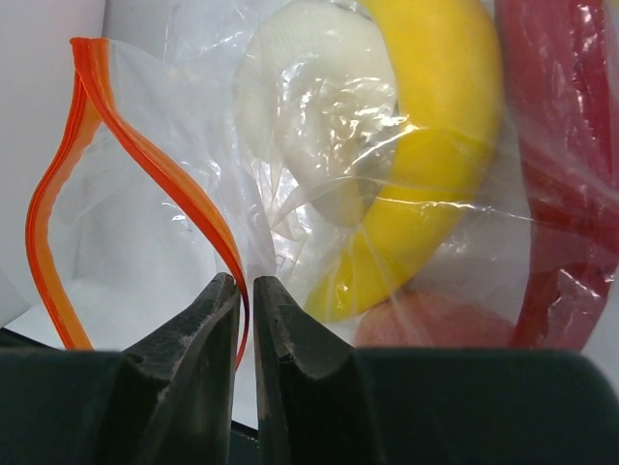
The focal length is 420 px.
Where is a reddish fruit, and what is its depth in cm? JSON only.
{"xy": [435, 325], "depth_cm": 18.3}
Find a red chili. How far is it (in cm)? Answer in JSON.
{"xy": [571, 174], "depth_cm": 14.2}
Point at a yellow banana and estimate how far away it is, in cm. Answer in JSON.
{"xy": [435, 145], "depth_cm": 14.6}
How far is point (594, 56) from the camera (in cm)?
13.1
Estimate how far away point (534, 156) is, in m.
0.147
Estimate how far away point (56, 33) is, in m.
0.213
